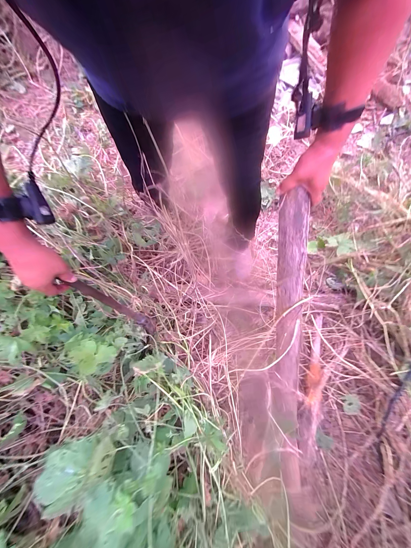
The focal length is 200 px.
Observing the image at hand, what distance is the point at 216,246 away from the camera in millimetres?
1039

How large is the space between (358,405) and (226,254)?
0.794 m

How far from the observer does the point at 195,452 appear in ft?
2.862

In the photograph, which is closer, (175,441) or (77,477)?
(77,477)

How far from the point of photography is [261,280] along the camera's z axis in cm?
100.4

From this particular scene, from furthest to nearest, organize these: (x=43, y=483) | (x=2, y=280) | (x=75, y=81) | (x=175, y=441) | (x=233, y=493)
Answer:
1. (x=75, y=81)
2. (x=175, y=441)
3. (x=233, y=493)
4. (x=2, y=280)
5. (x=43, y=483)

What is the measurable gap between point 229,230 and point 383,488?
106.8 cm

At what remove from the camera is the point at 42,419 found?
660 mm

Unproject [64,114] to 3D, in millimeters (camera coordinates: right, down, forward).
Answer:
(-789, -897, 1156)

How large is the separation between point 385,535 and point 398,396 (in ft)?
1.245

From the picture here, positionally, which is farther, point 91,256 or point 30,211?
point 91,256

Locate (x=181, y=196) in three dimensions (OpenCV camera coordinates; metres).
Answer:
(-0.117, -0.386, 1.018)

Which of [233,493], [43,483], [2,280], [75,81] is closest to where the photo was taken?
[43,483]

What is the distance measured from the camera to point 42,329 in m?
0.603

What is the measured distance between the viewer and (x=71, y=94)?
3.943ft

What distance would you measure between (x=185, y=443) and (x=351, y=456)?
0.633 m

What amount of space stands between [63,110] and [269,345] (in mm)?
1679

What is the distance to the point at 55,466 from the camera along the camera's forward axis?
1.379 ft

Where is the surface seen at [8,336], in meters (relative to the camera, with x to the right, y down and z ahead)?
(-0.567, 0.180, 0.590)

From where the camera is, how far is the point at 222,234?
3.422ft

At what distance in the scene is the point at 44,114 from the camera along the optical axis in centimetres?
120.3

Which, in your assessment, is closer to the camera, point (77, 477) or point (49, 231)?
point (77, 477)

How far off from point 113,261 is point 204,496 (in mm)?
962
